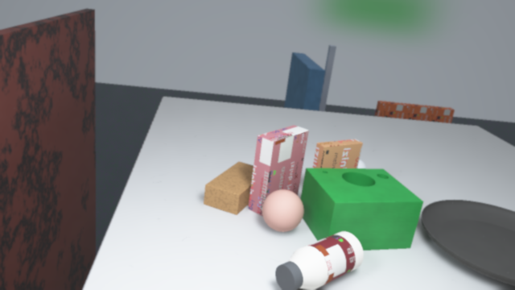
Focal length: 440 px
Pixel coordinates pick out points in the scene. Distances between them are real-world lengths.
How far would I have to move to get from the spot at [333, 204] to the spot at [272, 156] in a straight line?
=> ~0.110 metres
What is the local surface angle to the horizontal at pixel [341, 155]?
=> ~90°
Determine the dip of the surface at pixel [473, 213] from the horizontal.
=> ~28°
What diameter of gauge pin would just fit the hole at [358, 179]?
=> ~0.047 metres
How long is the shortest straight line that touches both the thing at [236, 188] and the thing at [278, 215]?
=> ~0.037 metres
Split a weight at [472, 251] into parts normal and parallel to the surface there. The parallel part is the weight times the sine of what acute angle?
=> ~0°
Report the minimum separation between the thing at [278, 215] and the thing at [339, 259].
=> ~0.054 metres
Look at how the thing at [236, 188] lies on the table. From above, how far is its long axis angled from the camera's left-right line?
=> ~67°
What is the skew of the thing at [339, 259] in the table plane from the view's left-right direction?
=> ~40°
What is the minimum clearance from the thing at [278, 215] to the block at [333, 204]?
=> ~0.015 metres
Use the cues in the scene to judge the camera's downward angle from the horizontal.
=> ~20°
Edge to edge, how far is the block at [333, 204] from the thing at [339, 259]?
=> ~0.010 metres
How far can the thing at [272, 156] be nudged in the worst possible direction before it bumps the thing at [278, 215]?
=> ~0.008 metres
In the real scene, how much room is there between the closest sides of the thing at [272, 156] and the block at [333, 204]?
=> ~0.026 metres
